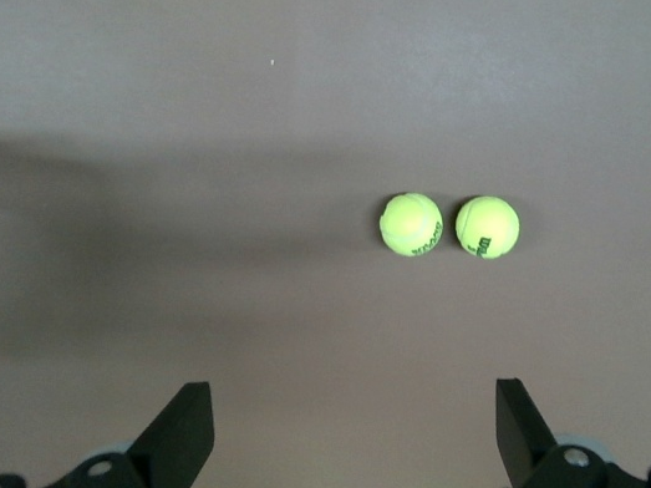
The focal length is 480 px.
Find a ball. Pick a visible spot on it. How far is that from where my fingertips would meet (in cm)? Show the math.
Where the fingertips would meet: pixel (354, 389), depth ≈ 16.4 cm
Ball: pixel (412, 224), depth ≈ 49.1 cm
Ahead = object depth − fingertip depth = 49.1 − 16.4 = 32.7 cm
Right of the fingertips ≈ 3.7 cm
Down from the fingertips ≈ -4.9 cm
Total distance = √(ahead² + right² + down²) = √(32.7² + 3.7² + (-4.9)²) = 33.3 cm
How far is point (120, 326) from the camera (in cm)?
58.3
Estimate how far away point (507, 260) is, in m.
0.57
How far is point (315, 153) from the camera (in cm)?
53.5
